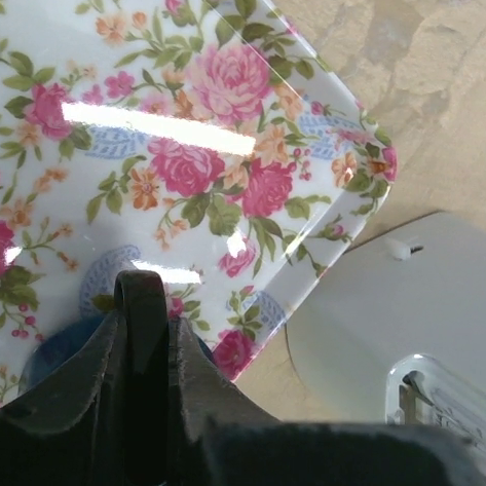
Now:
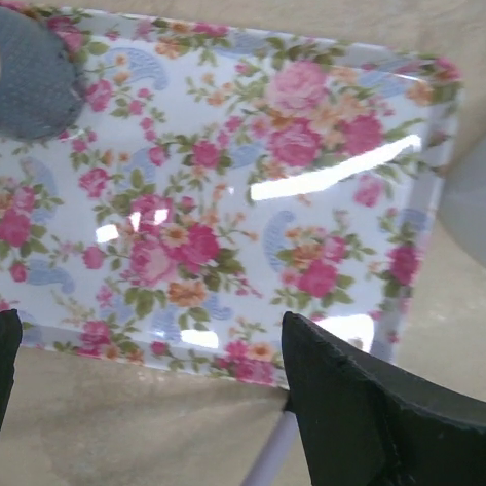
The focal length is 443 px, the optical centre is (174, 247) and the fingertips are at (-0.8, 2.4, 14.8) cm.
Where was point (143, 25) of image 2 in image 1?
out of view
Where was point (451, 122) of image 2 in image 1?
[358, 224]
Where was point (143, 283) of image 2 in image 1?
out of view
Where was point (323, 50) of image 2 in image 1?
[291, 55]
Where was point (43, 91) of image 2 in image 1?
out of view
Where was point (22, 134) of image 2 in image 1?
out of view
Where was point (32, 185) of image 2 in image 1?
out of view
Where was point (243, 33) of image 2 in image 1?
out of view
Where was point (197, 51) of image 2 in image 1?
out of view
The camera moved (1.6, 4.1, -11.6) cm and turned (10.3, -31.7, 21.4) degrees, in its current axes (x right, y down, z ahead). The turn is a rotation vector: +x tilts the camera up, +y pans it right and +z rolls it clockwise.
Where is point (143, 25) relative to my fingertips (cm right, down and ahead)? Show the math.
In image 1: out of view, so can't triangulate
Estimated depth ≈ 25.3 cm
Right of the camera = (x - centre x) * depth / focal length = (143 - 174) * 25.3 / 443 = -1.8 cm
Down from the camera = (y - centre y) * depth / focal length = (25 - 247) * 25.3 / 443 = -12.7 cm
From the fingertips = (right, down, depth) - fingertips = (-1.8, -12.7, 25.3) - (-0.8, 2.4, 14.8) = (-1.0, -15.1, 10.5) cm
Would closing now pinch that exact spot? no
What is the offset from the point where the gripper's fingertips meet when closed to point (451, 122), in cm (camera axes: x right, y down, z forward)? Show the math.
In image 1: (358, 224)
Lens distortion: small
Without the rotation = (358, 224) rotated by (-10.3, 31.7, -21.4) degrees = (753, 149)
Parallax in x = 753 - 451 = 302 px
Pixels from centre = 753 - 174 = 579 px
Depth = (focal length * move right - pixels from centre * move ahead) / parallax = (443 * 1.6 - 579 * (-11.6)) / 302 = (708.8 - (-6716.4)) / 302 = 7425.2 / 302 = 24.6 cm
Right of the camera ≈ 15.6 cm
Down from the camera ≈ -7.0 cm
From the fingertips = (right, down, depth) - fingertips = (15.6, -7.0, 24.6) - (-0.8, 2.4, 14.8) = (16.4, -9.4, 9.8) cm
Would closing now pinch that exact spot? no
